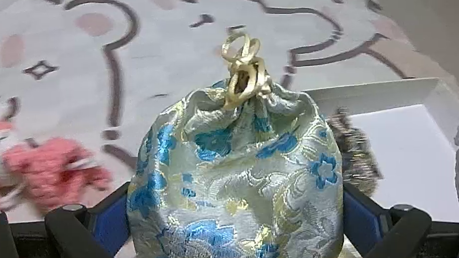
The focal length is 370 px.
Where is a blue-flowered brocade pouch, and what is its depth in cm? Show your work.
Location: (235, 200)
Endpoints: (137, 163), (340, 160)
Apparent span = √((340 − 137)² + (163 − 160)²) = 203 px
Actual span ≈ 6.9 cm
Depth = focal length × actual span ÷ apparent span = 370 × 6.9 ÷ 203 = 12.6 cm
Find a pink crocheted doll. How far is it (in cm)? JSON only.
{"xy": [55, 171], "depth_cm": 23.8}
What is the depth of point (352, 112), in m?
0.423
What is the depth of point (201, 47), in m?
0.445
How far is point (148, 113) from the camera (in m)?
0.360
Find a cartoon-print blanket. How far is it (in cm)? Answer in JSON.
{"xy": [85, 61], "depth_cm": 37.9}
